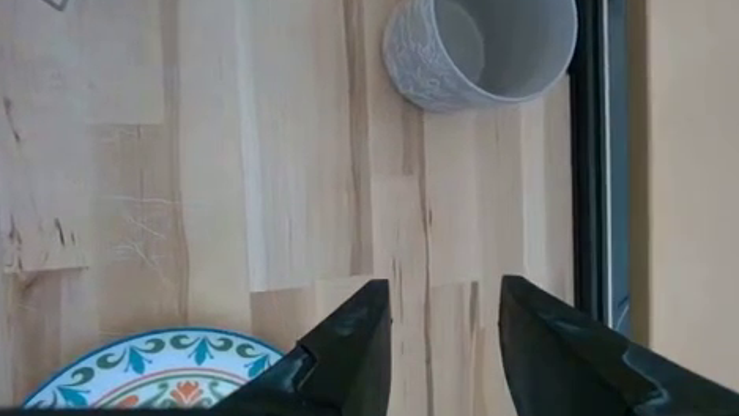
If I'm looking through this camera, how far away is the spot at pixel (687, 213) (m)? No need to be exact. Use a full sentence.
The camera is separated from the spot at pixel (687, 213) by 0.49 m.
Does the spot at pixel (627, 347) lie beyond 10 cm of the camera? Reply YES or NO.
NO
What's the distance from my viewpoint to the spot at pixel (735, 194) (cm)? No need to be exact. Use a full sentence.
The spot at pixel (735, 194) is at a depth of 52 cm.
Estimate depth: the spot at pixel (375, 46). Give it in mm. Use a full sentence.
The spot at pixel (375, 46) sits 367 mm from the camera.
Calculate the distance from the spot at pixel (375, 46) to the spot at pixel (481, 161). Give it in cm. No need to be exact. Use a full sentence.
The 3D distance between the spot at pixel (375, 46) and the spot at pixel (481, 161) comes to 12 cm.
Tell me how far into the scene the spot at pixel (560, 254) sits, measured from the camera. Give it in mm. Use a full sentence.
Along the camera's viewing axis, the spot at pixel (560, 254) is 431 mm out.
